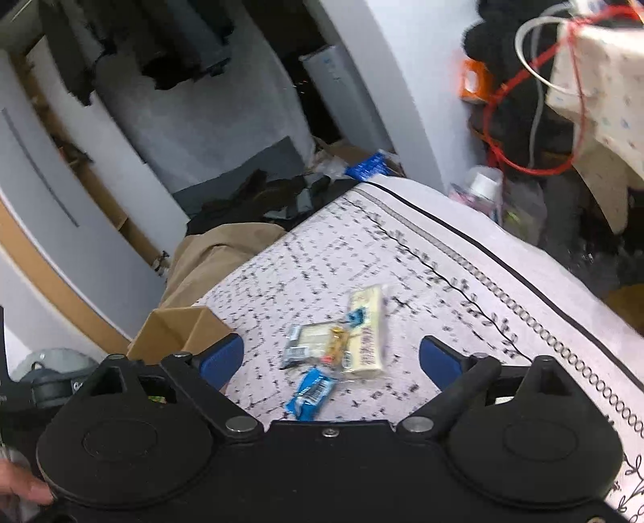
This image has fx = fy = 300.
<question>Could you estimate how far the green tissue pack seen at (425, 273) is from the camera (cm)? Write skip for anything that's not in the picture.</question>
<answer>skip</answer>
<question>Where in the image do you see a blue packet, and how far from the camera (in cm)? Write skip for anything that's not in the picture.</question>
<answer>(310, 390), 31.5 centimetres</answer>
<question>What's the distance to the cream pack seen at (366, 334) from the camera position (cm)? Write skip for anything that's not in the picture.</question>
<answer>Roughly 32.3 centimetres</answer>
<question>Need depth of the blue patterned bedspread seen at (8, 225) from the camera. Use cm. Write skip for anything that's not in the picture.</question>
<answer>skip</answer>
